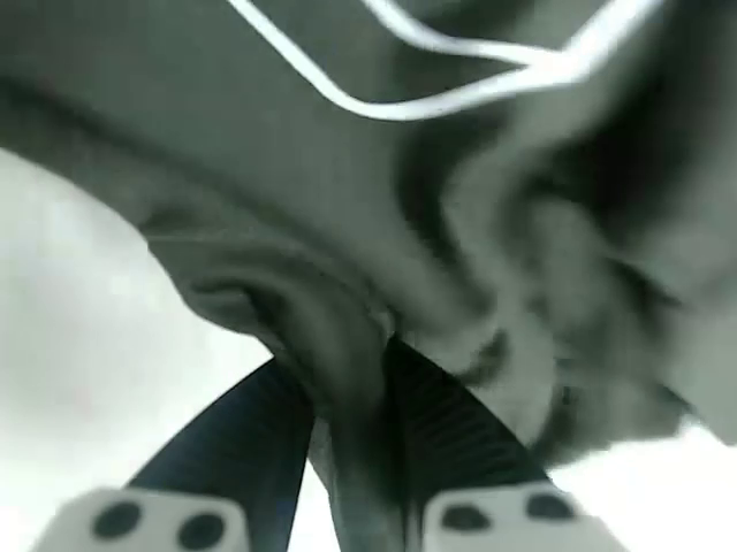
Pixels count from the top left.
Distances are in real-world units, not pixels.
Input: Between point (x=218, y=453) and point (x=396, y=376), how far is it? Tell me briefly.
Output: Roughly 45 millimetres.
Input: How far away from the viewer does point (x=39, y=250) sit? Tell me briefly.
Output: 148 millimetres, roughly.
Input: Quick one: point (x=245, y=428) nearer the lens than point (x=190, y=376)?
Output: Yes
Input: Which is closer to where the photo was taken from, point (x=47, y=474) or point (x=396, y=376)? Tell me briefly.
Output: That would be point (x=396, y=376).
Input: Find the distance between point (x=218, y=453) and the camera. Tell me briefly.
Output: Its depth is about 90 millimetres.
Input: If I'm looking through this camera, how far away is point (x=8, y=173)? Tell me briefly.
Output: It's roughly 138 millimetres from the lens.
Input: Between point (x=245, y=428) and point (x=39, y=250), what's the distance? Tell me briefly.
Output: Just about 94 millimetres.
